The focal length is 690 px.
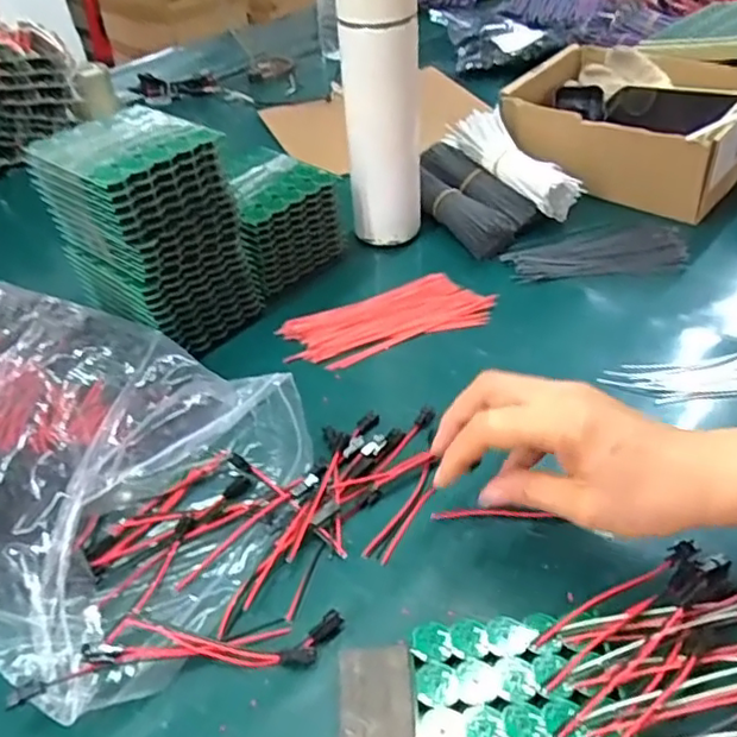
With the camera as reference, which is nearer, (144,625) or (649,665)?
(649,665)

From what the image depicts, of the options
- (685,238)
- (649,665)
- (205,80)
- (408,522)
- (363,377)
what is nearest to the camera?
(649,665)

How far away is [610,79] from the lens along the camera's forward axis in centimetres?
77.0

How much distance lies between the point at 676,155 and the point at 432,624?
47.4 cm

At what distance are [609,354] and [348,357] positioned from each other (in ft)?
0.647

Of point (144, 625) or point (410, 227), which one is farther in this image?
point (410, 227)

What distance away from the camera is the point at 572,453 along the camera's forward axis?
33.6cm

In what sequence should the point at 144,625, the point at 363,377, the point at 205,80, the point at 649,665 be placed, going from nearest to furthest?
the point at 649,665, the point at 144,625, the point at 363,377, the point at 205,80

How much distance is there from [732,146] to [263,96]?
637 millimetres

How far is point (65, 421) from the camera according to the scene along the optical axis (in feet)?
1.425

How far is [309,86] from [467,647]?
900 mm

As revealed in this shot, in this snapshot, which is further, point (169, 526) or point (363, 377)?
point (363, 377)

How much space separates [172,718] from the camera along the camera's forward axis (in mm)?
334

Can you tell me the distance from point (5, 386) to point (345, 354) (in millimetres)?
237

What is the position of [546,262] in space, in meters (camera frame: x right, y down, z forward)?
(0.157, -0.094, 0.611)

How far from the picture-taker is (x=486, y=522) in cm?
40.8

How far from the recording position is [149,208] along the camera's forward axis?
0.472 m

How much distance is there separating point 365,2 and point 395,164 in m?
0.132

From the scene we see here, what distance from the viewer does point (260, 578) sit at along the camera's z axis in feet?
1.284

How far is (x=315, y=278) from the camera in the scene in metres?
0.635

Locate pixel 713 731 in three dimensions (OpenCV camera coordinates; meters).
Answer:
(0.150, 0.158, 0.299)

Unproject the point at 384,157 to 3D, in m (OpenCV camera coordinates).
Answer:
(0.014, -0.185, 0.605)

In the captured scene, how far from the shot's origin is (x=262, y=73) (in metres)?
1.063
